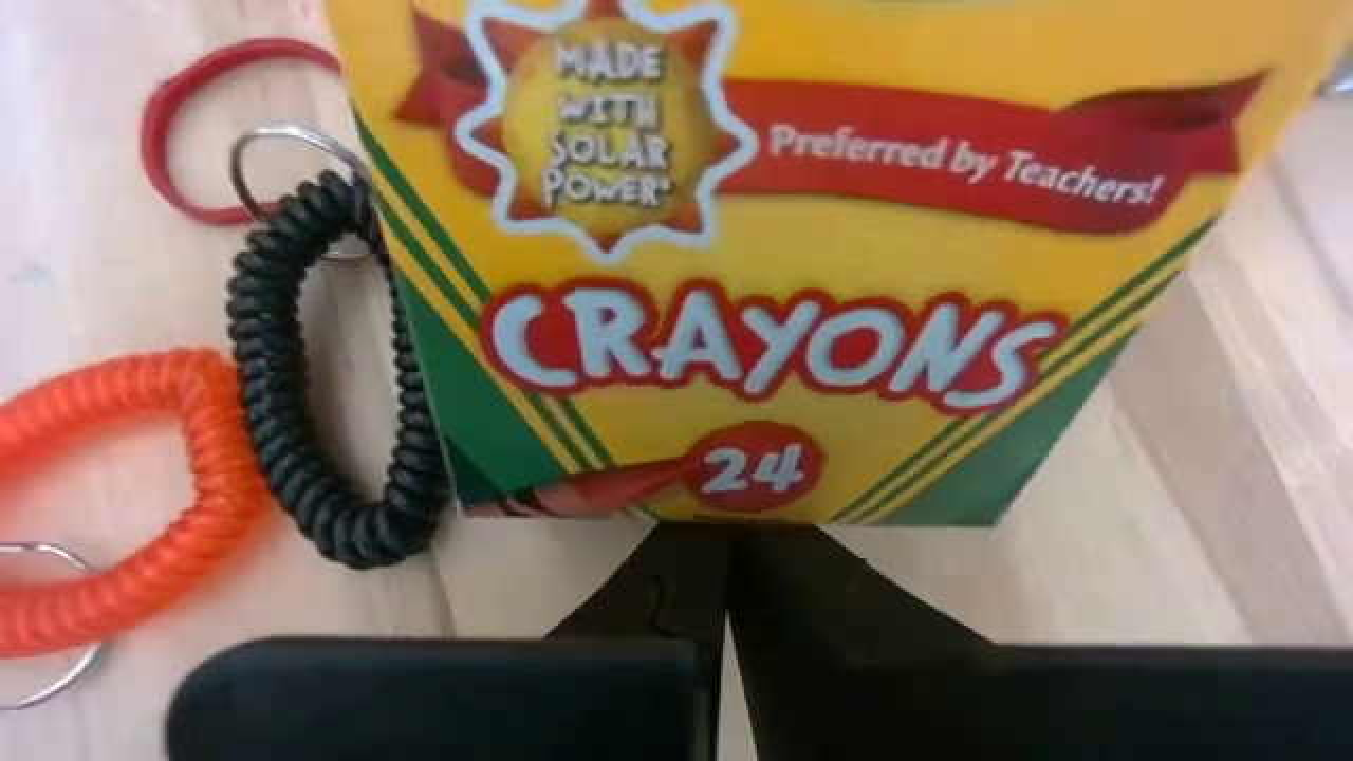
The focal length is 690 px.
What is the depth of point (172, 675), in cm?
10.6
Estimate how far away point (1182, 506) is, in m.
0.114
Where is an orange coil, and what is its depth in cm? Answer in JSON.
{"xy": [64, 614], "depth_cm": 10.0}
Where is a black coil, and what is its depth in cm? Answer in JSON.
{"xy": [368, 535], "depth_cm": 10.4}
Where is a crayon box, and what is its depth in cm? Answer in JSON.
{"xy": [795, 231], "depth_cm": 5.2}
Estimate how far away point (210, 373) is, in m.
0.109
